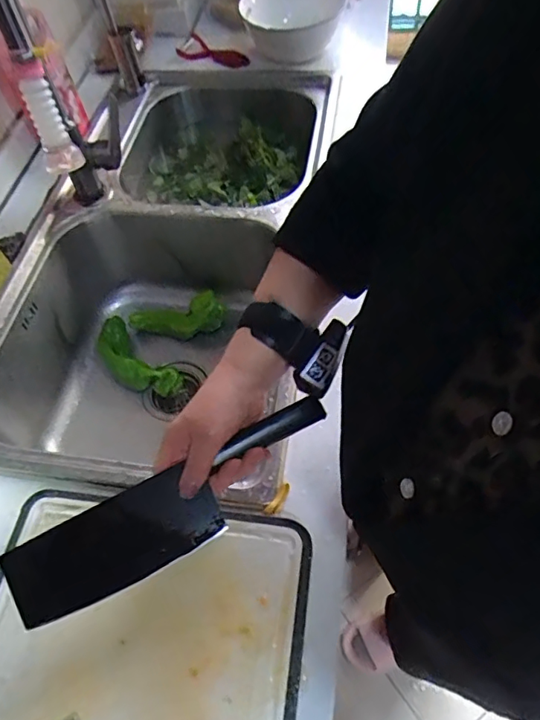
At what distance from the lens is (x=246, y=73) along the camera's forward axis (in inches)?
39.58

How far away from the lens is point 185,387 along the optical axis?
2.982 feet

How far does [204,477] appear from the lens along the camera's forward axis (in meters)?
0.46

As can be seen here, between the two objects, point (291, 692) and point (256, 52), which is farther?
point (256, 52)

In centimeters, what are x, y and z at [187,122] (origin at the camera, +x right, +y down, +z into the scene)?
(-15.8, -45.4, 99.6)

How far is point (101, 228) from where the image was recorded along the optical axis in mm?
830

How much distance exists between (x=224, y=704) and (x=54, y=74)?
2.876 feet

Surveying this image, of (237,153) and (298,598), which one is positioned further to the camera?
(237,153)

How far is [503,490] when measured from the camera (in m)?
0.25

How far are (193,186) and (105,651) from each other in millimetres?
755

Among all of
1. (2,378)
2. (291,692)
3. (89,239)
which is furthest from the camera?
(89,239)

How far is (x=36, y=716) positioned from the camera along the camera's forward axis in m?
0.44

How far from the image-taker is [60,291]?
82.3 cm

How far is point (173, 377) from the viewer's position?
2.786ft

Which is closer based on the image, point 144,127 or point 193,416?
point 193,416

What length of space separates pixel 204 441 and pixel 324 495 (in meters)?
0.17

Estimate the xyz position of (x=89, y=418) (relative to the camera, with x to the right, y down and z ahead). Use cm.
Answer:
(-29.3, 9.5, 84.8)

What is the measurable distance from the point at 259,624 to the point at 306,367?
0.23 metres

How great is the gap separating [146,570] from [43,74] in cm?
47.6

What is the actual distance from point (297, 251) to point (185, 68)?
709 mm

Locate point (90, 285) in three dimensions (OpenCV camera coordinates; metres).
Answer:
(-0.300, -0.125, 0.871)

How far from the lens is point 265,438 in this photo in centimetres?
48.3

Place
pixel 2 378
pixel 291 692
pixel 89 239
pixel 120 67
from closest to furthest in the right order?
pixel 291 692 < pixel 2 378 < pixel 89 239 < pixel 120 67
